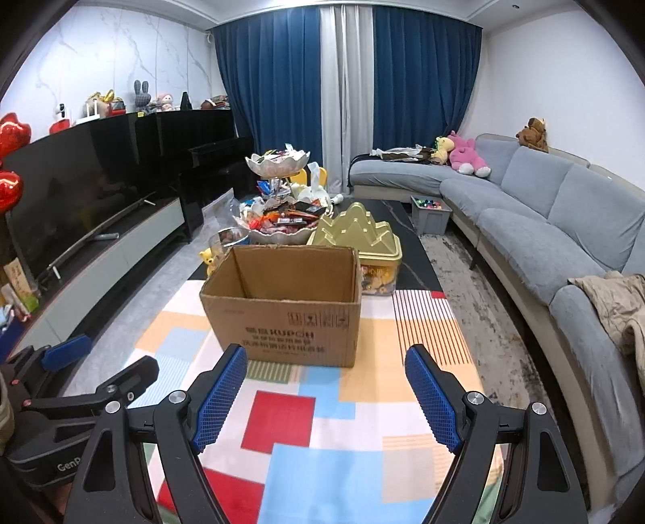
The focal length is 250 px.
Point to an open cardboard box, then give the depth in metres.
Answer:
(290, 327), 0.345 metres

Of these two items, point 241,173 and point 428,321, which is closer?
point 428,321

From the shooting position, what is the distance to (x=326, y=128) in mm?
2326

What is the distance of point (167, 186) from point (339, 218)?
1779mm

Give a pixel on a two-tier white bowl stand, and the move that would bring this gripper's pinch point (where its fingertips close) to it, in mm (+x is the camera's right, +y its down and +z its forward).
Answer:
(278,229), offset (-126, -163, 513)

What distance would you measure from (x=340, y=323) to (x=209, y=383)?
0.26 metres

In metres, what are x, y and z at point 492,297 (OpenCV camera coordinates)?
(0.897, 0.106, 1.127)

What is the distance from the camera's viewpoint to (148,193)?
60.06 inches

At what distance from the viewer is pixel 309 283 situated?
18.96 inches

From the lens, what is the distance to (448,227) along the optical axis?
1.81m

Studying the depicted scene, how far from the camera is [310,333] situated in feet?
1.15

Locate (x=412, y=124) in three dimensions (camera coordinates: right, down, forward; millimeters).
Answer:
(959, -1703, 2271)

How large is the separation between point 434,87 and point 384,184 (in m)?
1.51

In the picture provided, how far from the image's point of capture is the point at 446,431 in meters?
0.07

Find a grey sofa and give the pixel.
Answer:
(544,225)

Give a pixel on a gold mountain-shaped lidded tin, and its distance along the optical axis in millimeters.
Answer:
[358, 238], 508 millimeters

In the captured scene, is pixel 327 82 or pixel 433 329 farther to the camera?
pixel 327 82

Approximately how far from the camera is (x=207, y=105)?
1.96 meters

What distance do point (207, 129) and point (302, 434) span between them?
2.65 m

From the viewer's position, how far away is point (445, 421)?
0.07 meters

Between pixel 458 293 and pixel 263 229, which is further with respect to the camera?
pixel 458 293
